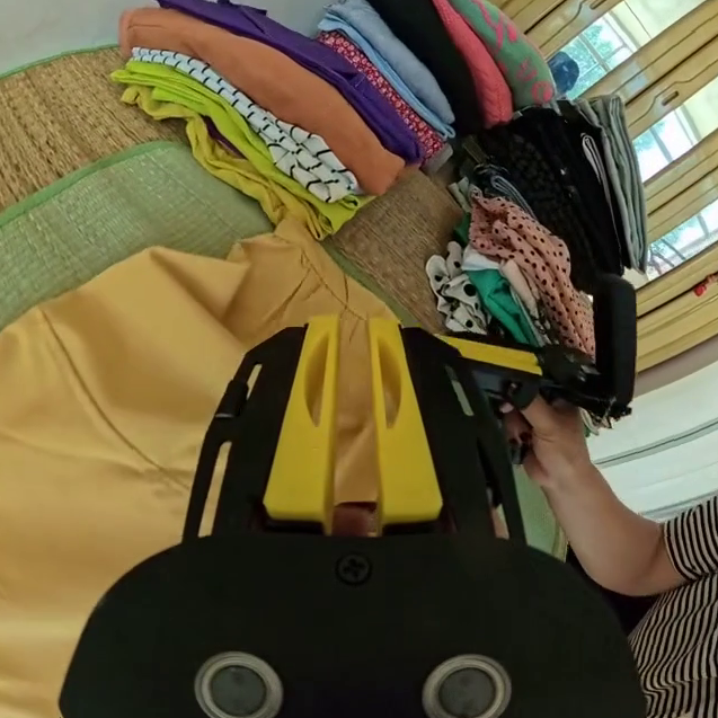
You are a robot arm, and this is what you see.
Q1. Estimate the camera's range to point x=165, y=519. Report lengths in centimetres.
A1. Looks like 16.8 centimeters.

Q2. Please report the distance between the lens and point x=83, y=417. Report lengths in centimetres.
A2. About 15.6 centimeters.

Q3. Looking at this photo, would you say point x=162, y=399 is nearer to the camera than point x=326, y=105? Return a boolean.
A3. True

Q4. What is the depth value of point x=570, y=318 in centimetres?
A4. 41.7 centimeters from the camera.

Q5. How far from the camera would you say point x=506, y=149 is in centimetres?
A5. About 60.7 centimeters from the camera.

Q6. Tell me the distance from the camera to point x=167, y=236. Report lengths in centimetres.
A6. Maybe 25.2 centimeters.

Q7. How far apart, point to point, are point x=167, y=236 and point x=162, y=399 in centimetres?
A7. Looks like 16.2 centimeters.

